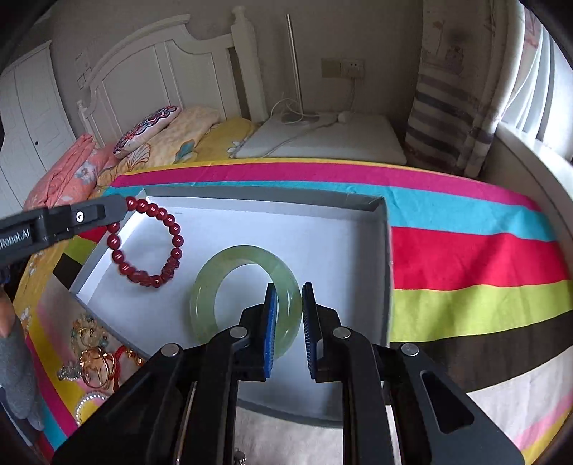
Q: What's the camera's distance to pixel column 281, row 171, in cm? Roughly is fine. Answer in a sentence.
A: The camera sees pixel column 281, row 171 at a depth of 27 cm.
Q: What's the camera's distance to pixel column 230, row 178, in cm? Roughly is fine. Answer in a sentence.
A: The camera sees pixel column 230, row 178 at a depth of 28 cm.
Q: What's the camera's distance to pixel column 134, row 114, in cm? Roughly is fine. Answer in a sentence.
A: The camera sees pixel column 134, row 114 at a depth of 94 cm.
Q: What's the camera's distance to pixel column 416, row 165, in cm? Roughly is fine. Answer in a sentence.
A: The camera sees pixel column 416, row 165 at a depth of 57 cm.
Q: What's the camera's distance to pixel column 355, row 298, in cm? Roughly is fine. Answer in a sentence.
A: The camera sees pixel column 355, row 298 at a depth of 15 cm.
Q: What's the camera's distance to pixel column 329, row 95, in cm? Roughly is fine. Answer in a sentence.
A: The camera sees pixel column 329, row 95 at a depth of 78 cm.
